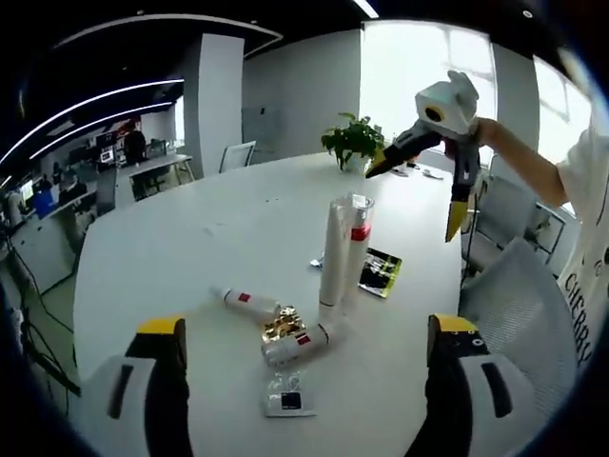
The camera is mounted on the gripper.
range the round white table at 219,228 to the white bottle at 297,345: 15.7in
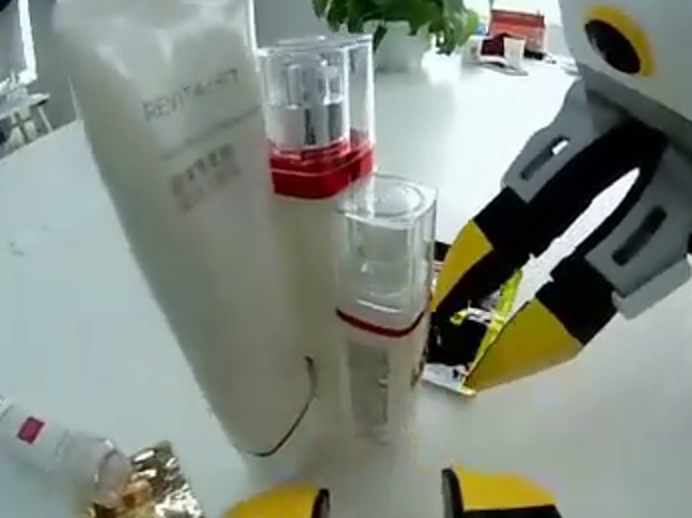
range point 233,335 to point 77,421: 6.5in
